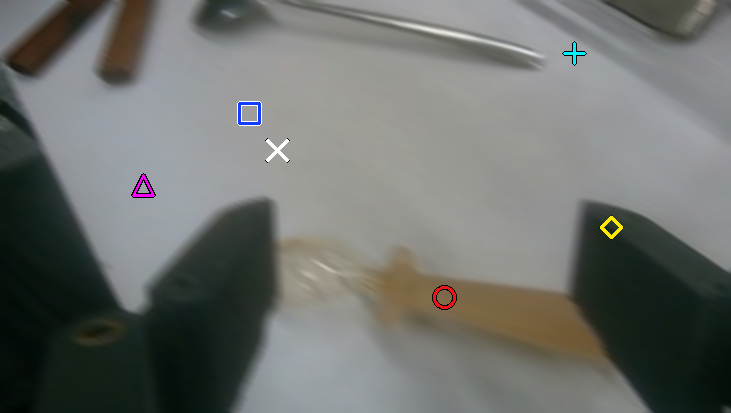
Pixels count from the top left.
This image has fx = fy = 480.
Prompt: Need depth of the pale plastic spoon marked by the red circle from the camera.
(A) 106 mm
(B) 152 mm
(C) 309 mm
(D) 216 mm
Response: B

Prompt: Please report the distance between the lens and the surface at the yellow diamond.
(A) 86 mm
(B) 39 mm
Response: A

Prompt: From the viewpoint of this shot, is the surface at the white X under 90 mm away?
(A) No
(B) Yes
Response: A

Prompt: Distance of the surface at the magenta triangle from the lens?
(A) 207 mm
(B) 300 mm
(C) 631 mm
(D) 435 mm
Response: A

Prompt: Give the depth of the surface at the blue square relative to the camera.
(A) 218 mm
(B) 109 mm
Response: A

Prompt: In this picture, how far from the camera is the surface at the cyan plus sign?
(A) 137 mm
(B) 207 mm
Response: B

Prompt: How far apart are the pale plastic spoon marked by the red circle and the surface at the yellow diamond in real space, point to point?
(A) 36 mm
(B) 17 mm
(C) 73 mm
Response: C

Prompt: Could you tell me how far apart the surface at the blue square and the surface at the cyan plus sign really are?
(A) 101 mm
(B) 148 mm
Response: B

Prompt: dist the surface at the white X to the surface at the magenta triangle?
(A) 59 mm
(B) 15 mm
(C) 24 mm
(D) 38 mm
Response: A

